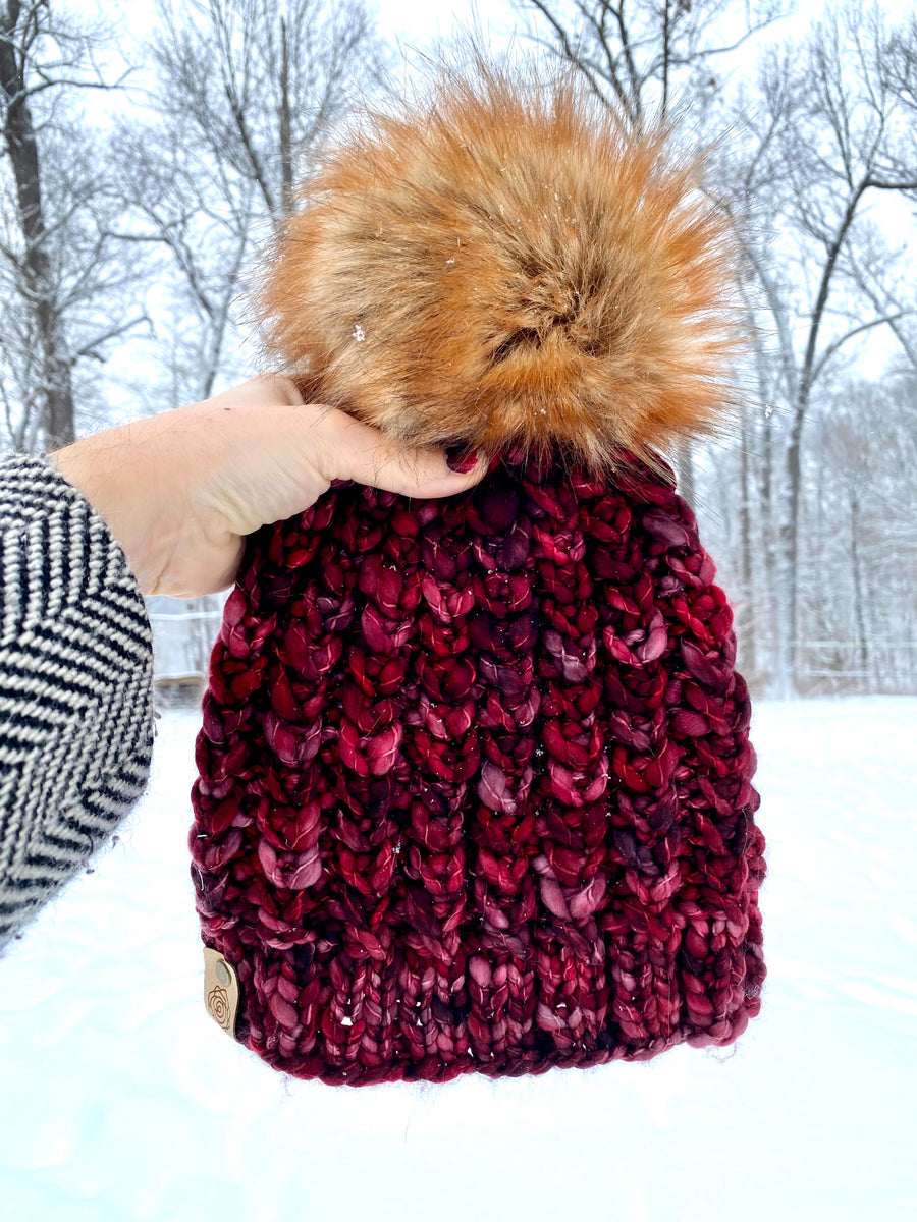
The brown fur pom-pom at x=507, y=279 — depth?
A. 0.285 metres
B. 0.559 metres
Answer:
A. 0.285 metres
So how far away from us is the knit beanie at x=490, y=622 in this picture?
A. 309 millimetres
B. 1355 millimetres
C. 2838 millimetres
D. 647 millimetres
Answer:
A. 309 millimetres
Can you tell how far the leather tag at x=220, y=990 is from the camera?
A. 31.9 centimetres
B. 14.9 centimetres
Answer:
A. 31.9 centimetres
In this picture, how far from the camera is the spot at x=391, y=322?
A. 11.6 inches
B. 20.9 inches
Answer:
A. 11.6 inches
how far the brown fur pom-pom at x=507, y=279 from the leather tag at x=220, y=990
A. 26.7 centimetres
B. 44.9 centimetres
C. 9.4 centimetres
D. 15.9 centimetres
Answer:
A. 26.7 centimetres
